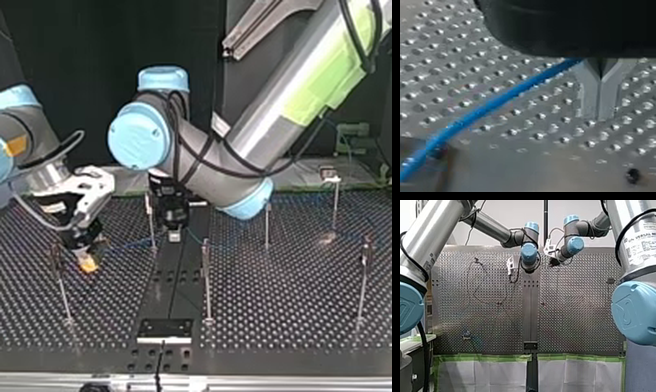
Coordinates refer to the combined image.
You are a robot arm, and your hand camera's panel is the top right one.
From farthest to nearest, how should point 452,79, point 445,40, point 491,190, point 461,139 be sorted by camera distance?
point 445,40 > point 452,79 > point 461,139 > point 491,190

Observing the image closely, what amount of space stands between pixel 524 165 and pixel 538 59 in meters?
0.111

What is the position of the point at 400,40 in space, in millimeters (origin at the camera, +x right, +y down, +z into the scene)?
(-110, -49, 370)

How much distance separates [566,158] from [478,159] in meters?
0.064

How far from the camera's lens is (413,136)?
30.5cm

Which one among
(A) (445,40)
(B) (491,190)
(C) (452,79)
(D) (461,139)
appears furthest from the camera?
(A) (445,40)

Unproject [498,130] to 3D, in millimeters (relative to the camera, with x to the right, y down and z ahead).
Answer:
(-22, 26, 317)

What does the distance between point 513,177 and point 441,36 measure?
0.514ft

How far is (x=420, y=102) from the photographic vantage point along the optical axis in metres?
0.326

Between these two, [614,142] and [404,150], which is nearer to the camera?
[404,150]

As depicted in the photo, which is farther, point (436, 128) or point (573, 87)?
point (573, 87)

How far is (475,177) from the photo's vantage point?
288 millimetres

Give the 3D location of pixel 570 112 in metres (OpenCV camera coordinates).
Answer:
(0.035, 0.013, 0.336)

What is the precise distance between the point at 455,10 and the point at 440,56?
2.54 inches

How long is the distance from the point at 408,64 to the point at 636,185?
0.206 m

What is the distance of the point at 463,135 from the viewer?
1.015 feet

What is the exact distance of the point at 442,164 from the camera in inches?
11.41

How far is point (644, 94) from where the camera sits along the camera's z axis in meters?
0.358

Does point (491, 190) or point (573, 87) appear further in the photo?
point (573, 87)

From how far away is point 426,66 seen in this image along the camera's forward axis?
352 mm

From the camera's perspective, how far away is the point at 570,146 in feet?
1.028

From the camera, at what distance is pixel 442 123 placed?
1.033 ft
